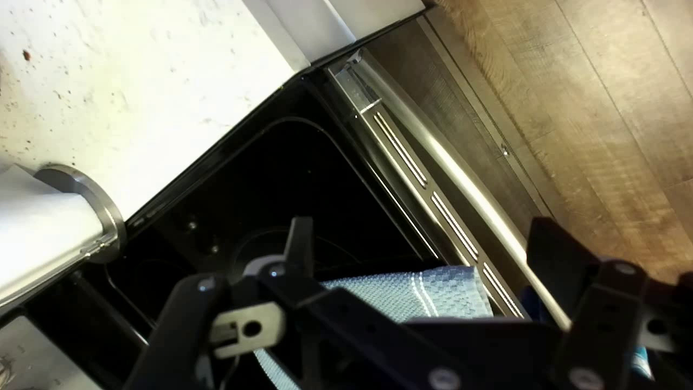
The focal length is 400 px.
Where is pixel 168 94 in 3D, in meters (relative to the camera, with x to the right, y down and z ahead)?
(-0.208, -0.118, 0.468)

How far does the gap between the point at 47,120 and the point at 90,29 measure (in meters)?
0.176

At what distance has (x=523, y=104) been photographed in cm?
123.6

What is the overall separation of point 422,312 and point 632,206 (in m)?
1.155

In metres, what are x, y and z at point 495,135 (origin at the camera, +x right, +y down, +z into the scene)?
(0.488, -0.194, 1.301)

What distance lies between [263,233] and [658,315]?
44.8 centimetres

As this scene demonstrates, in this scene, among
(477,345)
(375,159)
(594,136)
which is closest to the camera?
(477,345)

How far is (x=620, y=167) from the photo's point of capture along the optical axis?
1.223 m

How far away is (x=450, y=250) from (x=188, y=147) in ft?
1.119

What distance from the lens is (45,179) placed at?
580 millimetres

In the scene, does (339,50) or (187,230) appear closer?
(339,50)

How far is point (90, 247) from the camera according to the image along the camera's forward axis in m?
0.567

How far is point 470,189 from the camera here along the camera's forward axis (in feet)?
1.515

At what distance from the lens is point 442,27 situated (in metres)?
1.216

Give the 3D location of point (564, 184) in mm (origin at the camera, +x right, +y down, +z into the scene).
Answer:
(710, -33, 1294)

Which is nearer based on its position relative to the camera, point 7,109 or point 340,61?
point 340,61

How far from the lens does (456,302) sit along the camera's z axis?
16.72 inches

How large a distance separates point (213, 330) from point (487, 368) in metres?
0.063

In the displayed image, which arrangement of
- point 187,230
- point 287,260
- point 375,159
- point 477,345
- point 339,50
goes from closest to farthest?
point 477,345
point 287,260
point 375,159
point 339,50
point 187,230

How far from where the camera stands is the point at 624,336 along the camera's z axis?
8.3 centimetres

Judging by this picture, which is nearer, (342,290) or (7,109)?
(342,290)

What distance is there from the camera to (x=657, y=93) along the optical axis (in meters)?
1.111

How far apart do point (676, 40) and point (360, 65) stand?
1.068m
